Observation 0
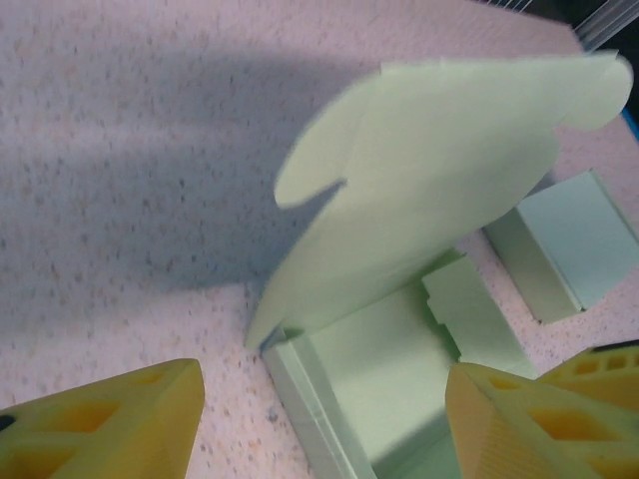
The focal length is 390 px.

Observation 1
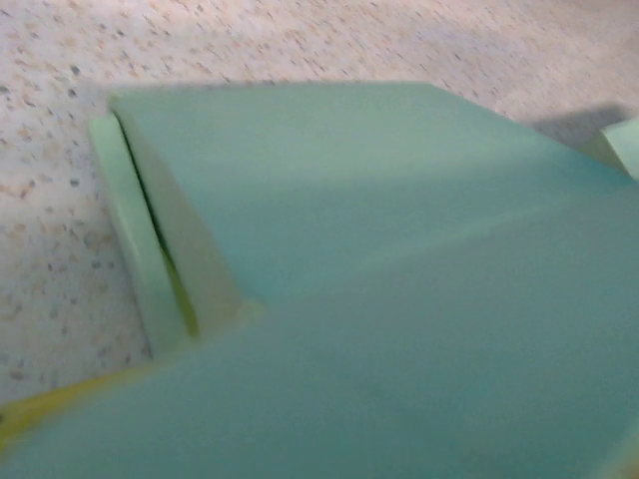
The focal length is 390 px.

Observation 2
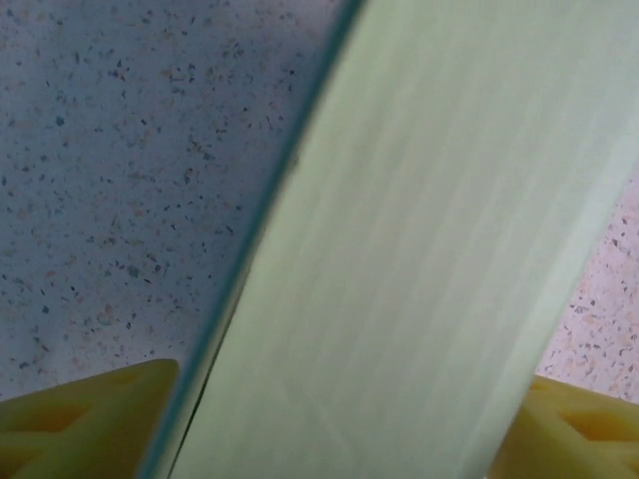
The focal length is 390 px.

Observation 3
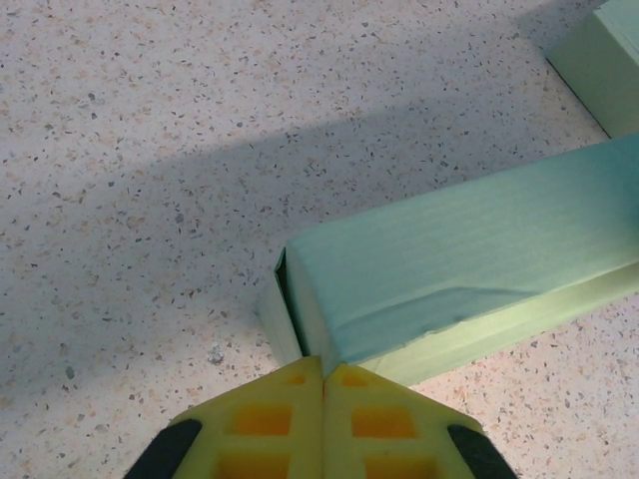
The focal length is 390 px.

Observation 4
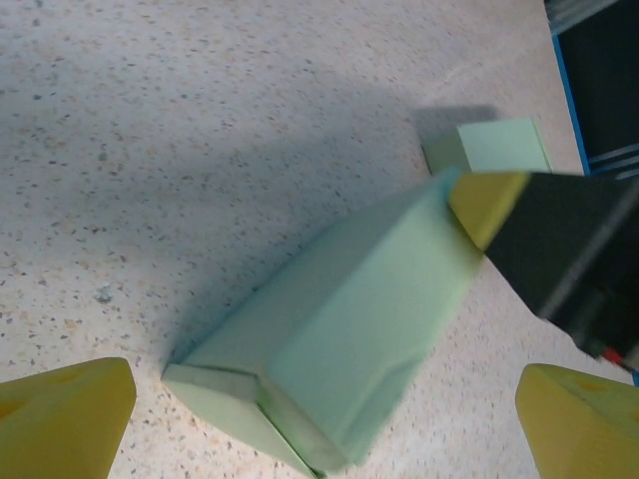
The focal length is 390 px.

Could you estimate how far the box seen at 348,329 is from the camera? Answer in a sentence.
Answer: From where the picture was taken, the box seen at 348,329 is about 133 mm away.
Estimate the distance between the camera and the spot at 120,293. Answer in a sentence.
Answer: From where the picture was taken, the spot at 120,293 is about 193 mm away.
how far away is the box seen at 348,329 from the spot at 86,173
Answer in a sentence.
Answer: Between the spot at 86,173 and the box seen at 348,329, the distance is 156 mm.
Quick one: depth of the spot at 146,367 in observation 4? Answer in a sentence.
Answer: From where the picture was taken, the spot at 146,367 in observation 4 is about 193 mm away.
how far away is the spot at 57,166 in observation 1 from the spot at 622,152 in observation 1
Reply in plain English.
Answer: Straight-line distance, the spot at 622,152 in observation 1 to the spot at 57,166 in observation 1: 307 mm.
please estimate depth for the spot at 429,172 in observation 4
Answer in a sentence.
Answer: Relative to the camera, the spot at 429,172 in observation 4 sits at a depth of 360 mm.
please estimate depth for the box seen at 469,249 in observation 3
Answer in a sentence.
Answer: From where the picture was taken, the box seen at 469,249 in observation 3 is about 97 mm away.
